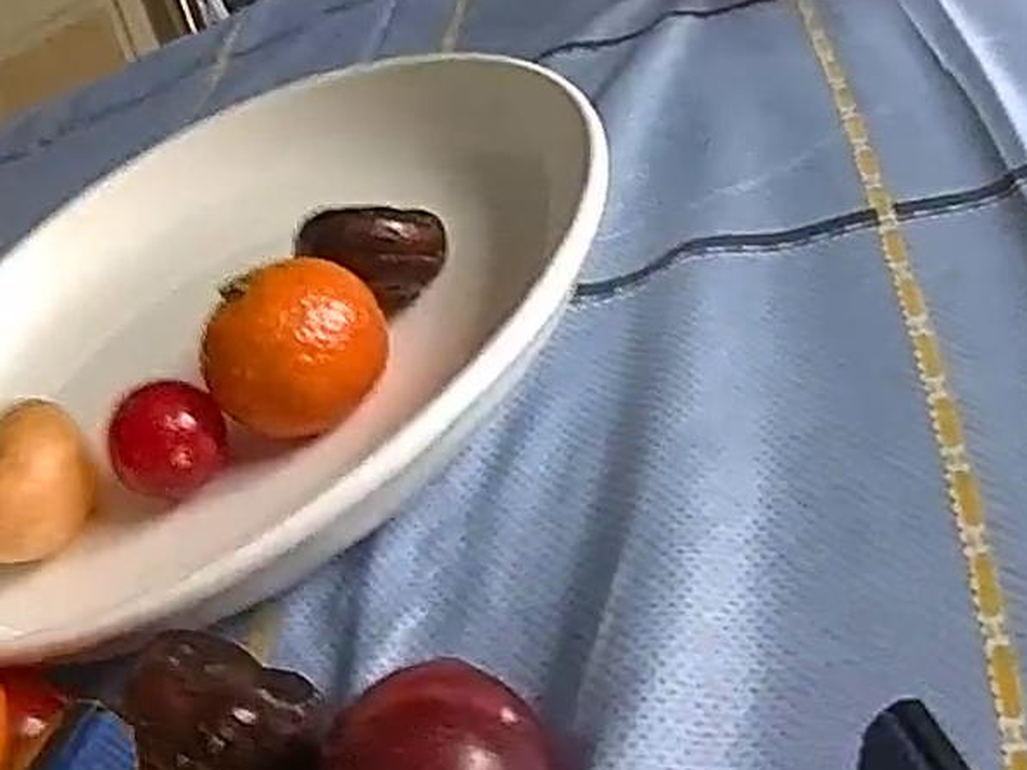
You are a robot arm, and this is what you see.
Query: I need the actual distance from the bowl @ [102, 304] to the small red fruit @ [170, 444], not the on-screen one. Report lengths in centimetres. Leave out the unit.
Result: 14.5
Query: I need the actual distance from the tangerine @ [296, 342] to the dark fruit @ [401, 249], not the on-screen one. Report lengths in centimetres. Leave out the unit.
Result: 4.3
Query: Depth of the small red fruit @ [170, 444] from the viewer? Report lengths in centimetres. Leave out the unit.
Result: 25.1
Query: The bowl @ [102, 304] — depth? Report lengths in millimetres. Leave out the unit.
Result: 371
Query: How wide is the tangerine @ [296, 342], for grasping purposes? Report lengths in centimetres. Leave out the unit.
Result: 4.3
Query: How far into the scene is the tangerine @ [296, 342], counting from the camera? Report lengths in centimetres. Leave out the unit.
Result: 24.4
